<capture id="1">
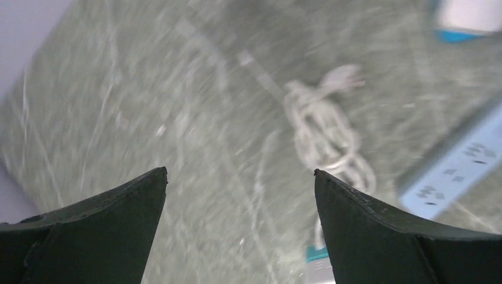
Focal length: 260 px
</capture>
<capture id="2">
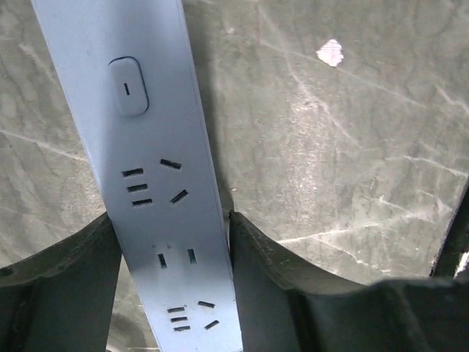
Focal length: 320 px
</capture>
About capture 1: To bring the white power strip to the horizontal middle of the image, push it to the left.
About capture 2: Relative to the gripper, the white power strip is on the left.
